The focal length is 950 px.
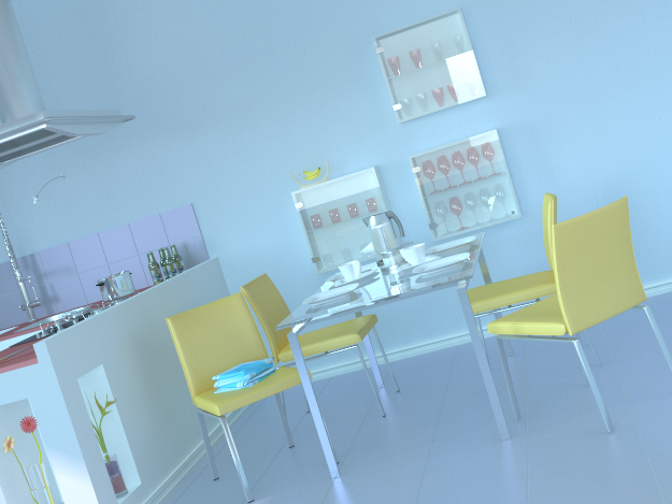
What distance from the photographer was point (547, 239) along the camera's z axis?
4.09m

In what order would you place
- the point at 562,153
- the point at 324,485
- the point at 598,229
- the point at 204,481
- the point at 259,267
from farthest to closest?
the point at 259,267
the point at 562,153
the point at 204,481
the point at 324,485
the point at 598,229

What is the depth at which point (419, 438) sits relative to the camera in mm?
3641

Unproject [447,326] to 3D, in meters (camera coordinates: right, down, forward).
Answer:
(0.58, 0.39, 5.03)

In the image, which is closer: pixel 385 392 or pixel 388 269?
pixel 388 269

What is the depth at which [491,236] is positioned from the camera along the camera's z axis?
4919mm

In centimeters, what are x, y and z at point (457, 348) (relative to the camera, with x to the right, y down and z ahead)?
(62, 50, 494)

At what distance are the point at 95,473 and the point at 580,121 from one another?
2.86 metres

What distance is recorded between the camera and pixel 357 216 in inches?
192

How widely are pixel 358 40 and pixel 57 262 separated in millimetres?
2115

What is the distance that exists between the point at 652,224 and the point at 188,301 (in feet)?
7.58

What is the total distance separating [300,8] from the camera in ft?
16.2

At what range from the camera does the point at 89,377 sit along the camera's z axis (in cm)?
367

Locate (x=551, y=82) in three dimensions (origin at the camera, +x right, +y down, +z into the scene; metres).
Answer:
(1.06, -0.84, 4.76)

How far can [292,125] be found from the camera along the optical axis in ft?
16.5

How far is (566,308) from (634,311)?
164 centimetres

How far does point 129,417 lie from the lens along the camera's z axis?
3.75 meters

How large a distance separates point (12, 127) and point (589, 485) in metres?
2.58

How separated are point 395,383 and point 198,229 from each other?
1476 millimetres

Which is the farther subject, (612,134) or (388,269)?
(612,134)

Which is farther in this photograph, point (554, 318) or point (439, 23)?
point (439, 23)

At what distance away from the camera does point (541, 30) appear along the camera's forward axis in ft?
15.5

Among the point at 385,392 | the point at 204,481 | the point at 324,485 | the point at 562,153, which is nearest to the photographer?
the point at 324,485
